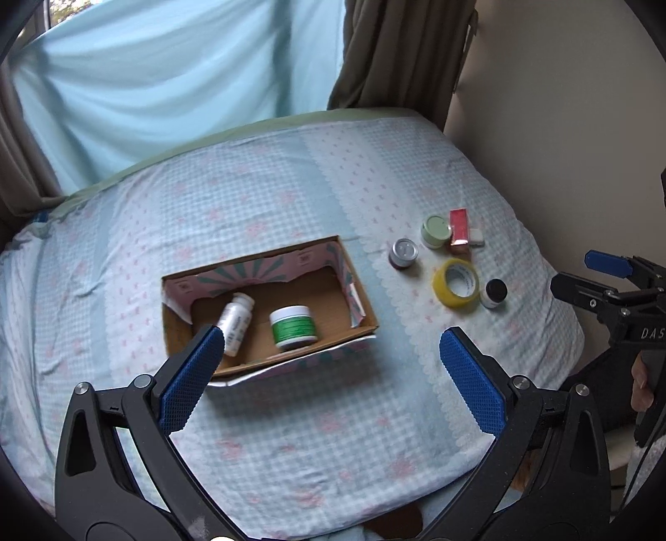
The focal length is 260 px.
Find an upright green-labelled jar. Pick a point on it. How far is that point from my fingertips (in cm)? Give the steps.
Where the fingertips would meet: pixel (332, 322), depth ≈ 13.1 cm
Upright green-labelled jar: pixel (292, 327), depth ≈ 37.5 cm
Ahead = object depth - fingertip depth = 37.5 - 13.1 = 24.4 cm
Right of the fingertips ≈ -6.1 cm
Down from the fingertips ≈ 7.4 cm
Total distance = sqrt(ahead^2 + right^2 + down^2) = sqrt(24.4^2 + (-6.1)^2 + 7.4^2) = 26.2 cm
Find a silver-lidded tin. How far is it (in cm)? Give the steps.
Position in the image: (404, 253)
Edge pixels: (392, 265), (414, 243)
Apparent span = sqrt((414 - 392)^2 + (265 - 243)^2) = 31 px
True span ≈ 6.4 cm
Depth = focal length * true span / apparent span = 260 * 6.4 / 31 = 53.7 cm
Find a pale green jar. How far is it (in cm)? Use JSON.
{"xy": [436, 231], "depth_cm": 52.4}
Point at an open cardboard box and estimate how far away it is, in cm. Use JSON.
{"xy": [175, 329], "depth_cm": 34.6}
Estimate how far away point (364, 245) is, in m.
0.534
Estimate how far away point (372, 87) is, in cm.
76.0
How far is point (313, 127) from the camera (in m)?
0.713
